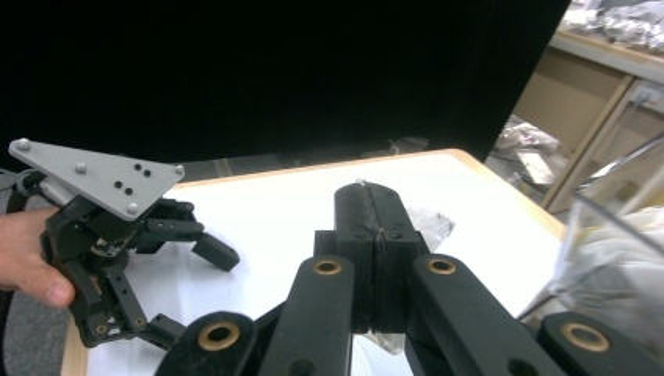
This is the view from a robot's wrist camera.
- How far does the camera sit from point (440, 184)? Reply in plain English.
- Approximately 488 mm.
- Point (262, 309) is how far from the camera? Reply in plain English.
- Close to 291 mm.
- Give the depth of point (66, 38) relative to the camera. Reply in plain English.
- That's 837 mm.
- how far away is point (498, 43) from the camera in this shot
Reply in plain English.
- 1204 mm or so.
- Nearer to camera: point (642, 174), or point (614, 133)? Reply in plain English.
- Point (642, 174) sits closer.
